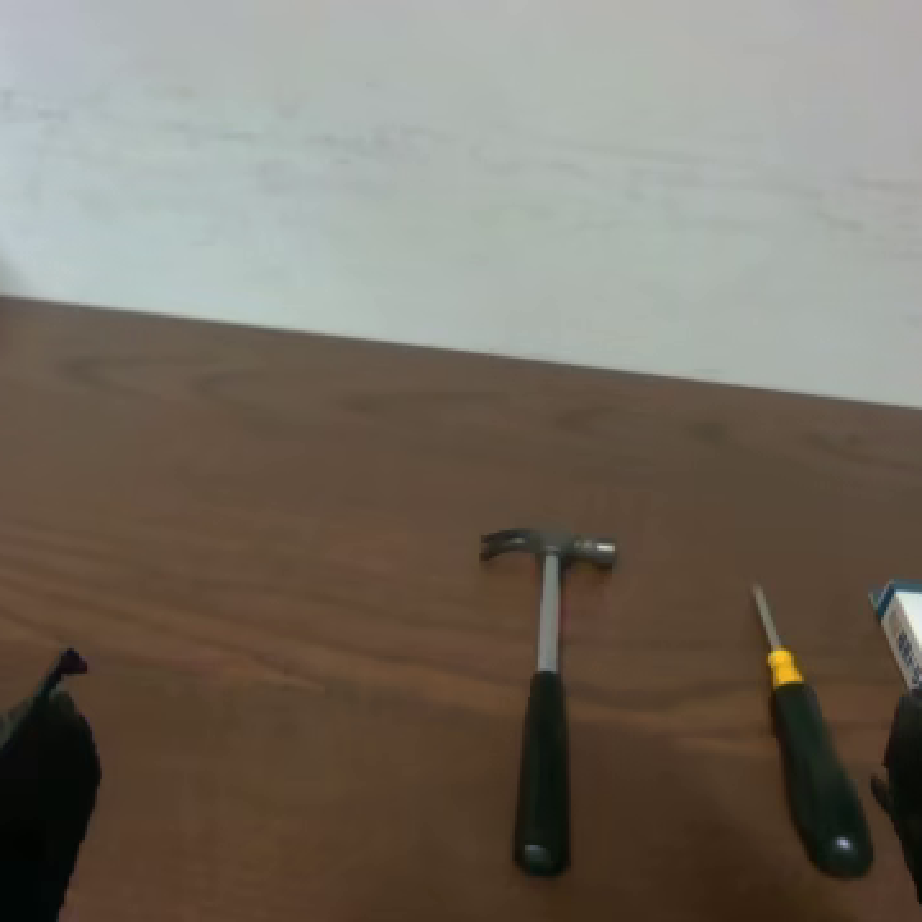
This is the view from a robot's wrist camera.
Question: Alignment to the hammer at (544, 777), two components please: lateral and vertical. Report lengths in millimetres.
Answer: right by 21 millimeters / down by 150 millimeters

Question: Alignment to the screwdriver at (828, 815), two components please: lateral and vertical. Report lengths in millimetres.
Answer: right by 116 millimeters / down by 155 millimeters

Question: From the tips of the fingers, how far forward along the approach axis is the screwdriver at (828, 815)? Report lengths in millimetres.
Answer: 133 millimeters

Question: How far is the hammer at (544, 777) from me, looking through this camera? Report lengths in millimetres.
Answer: 288 millimeters

